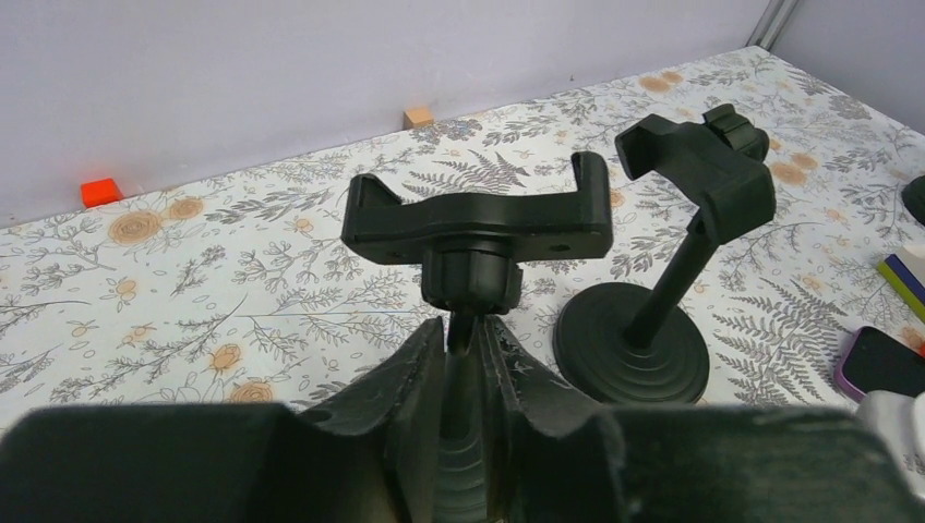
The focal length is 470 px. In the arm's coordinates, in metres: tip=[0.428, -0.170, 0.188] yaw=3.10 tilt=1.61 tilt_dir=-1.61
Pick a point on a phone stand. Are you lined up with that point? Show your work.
Phone stand: at (477, 223)
Spot straight below the gripper: (456, 336)
Error right in the image ≈ 0.004 m
Error up in the image ≈ 0.018 m
Image right, in the arm's axes = (cos(yaw), sin(yaw)) = (cos(3.10), sin(3.10)) = (-0.999, 0.042)
Image up, in the arm's axes = (-sin(yaw), cos(yaw)) = (-0.042, -0.999)
Move = error right × image right + error up × image up = 0.004 × (-0.999, 0.042) + 0.018 × (-0.042, -0.999) = (-0.005, -0.018) m
Goal = tip + move = (0.428, -0.170) + (-0.005, -0.018) = (0.423, -0.188) m
Length of the move = √((-0.005)² + (-0.018)²) = 0.019 m
Lined up (within 0.02 m)? 0.019 < 0.02, so yes
